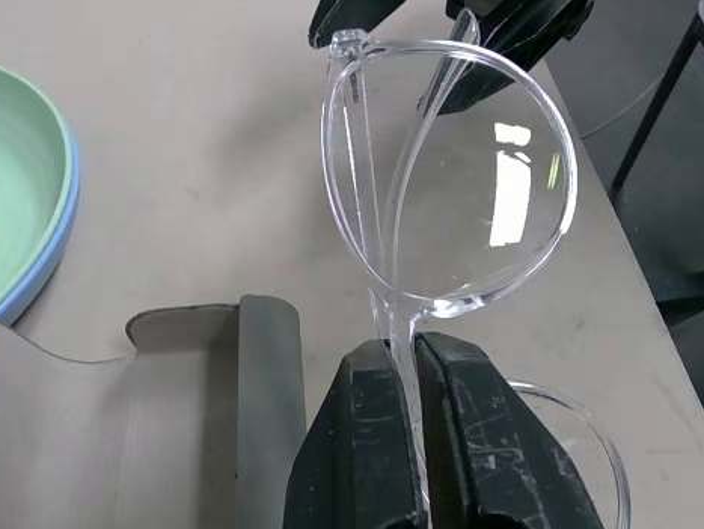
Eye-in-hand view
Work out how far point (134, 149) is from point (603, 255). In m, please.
0.199 meters.

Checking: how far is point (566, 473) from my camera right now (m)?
0.064 meters.

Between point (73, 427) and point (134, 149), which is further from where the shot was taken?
Point (134, 149).

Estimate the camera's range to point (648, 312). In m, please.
0.212 meters.

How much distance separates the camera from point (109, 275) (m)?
0.223 meters.

